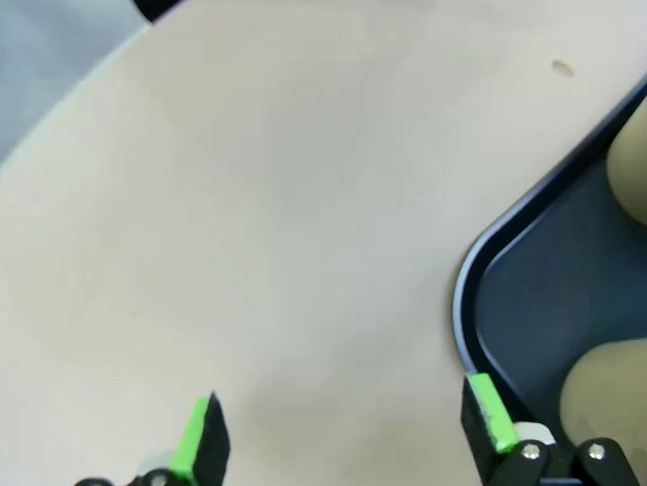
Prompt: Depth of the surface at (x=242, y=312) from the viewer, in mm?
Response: approximately 251 millimeters

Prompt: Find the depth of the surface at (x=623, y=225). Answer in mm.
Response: approximately 220 millimeters

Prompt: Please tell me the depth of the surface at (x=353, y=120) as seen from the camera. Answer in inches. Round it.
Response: approximately 10 inches

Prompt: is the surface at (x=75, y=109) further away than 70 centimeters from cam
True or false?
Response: false

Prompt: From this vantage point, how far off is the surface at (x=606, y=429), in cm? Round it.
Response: approximately 15 centimeters

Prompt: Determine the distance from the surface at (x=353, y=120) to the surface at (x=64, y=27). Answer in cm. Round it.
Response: approximately 186 centimeters

